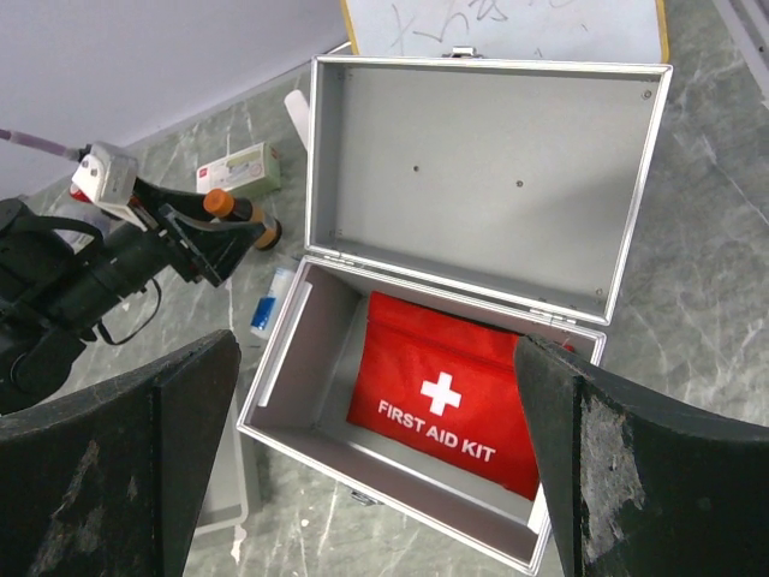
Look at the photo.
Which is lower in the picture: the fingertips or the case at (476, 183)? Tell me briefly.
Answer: The fingertips are lower in the picture.
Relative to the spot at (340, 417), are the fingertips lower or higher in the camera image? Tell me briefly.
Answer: The fingertips are higher in the camera image.
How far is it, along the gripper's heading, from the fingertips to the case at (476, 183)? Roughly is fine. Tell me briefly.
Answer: Looking down the gripper's axis, the fingertips are behind the case at (476, 183) by 21 centimetres.
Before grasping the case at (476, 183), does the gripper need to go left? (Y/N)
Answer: N.
